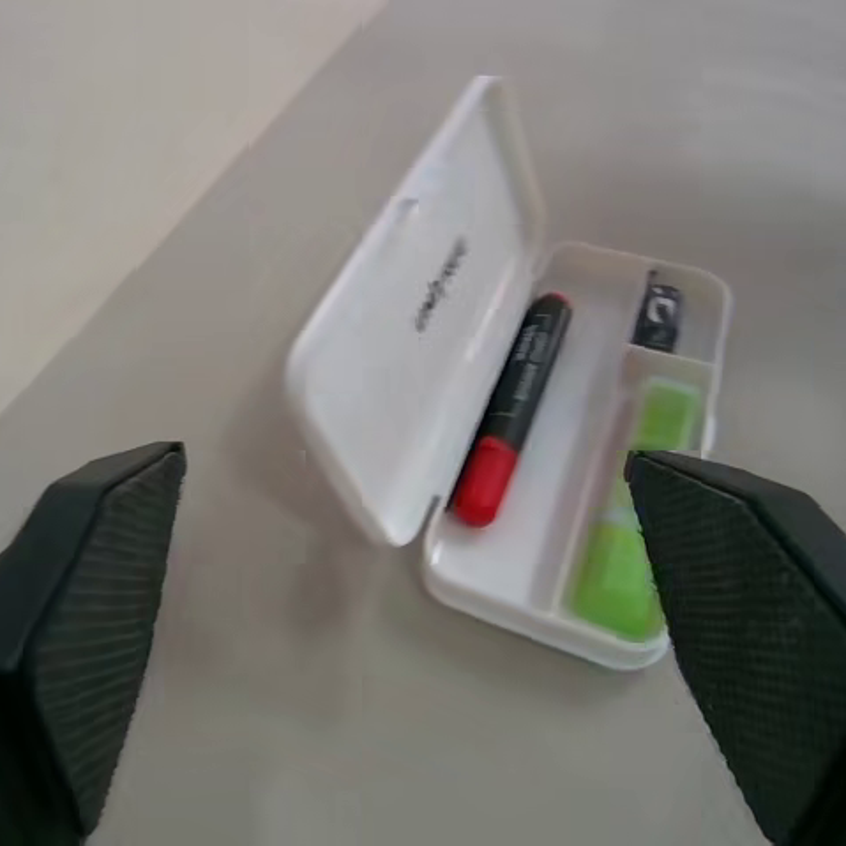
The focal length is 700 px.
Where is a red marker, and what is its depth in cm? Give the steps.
Position in the image: (481, 488)
Edge pixels: (489, 400), (532, 416)
Span in the image = √((532 − 489)² + (416 − 400)²) = 46 px
True span ≈ 1.7 cm
Depth = focal length × true span ÷ span in the image = 700 × 1.7 ÷ 46 = 25.9 cm
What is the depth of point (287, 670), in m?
0.221
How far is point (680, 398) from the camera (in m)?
0.269
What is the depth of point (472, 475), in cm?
24.5
